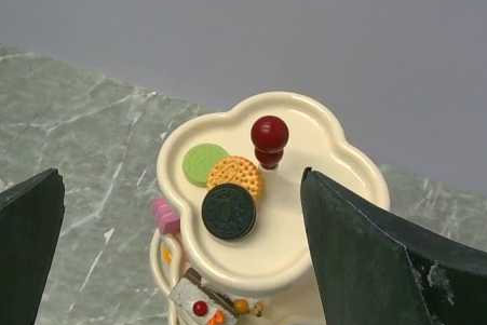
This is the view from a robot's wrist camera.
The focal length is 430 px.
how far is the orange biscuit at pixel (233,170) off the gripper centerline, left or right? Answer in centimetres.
3.6 cm right
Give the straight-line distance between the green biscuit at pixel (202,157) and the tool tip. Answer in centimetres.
around 24.7 cm
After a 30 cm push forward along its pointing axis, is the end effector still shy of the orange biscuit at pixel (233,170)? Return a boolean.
false
